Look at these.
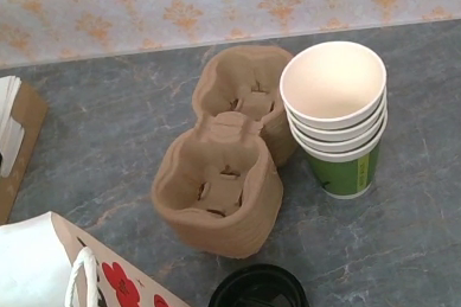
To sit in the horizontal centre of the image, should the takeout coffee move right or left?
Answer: left
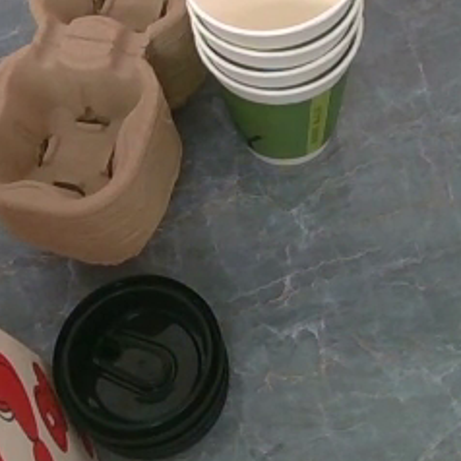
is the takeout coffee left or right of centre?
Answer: left
